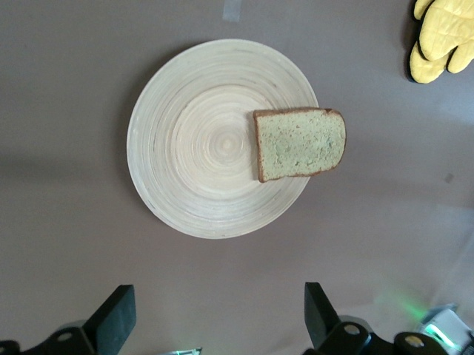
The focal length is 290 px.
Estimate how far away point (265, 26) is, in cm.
41.5
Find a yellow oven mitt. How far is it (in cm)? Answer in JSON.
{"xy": [443, 37], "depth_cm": 49.6}
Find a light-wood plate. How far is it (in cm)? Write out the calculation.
Pixel: (189, 140)
Opposite edges: (208, 238), (232, 39)
Apparent size = sqrt((232 - 208)^2 + (238 - 39)^2) = 200 px
Actual size ≈ 29.3 cm
Depth = focal length * actual size / apparent size = 290 * 29.3 / 200 = 42.5 cm
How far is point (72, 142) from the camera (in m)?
0.374
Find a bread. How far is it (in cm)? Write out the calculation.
Pixel: (301, 144)
Opposite edges: (258, 146), (346, 139)
Apparent size = sqrt((346 - 258)^2 + (146 - 139)^2) = 88 px
Actual size ≈ 14.0 cm
Depth = focal length * actual size / apparent size = 290 * 14.0 / 88 = 46.1 cm
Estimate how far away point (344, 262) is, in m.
0.696
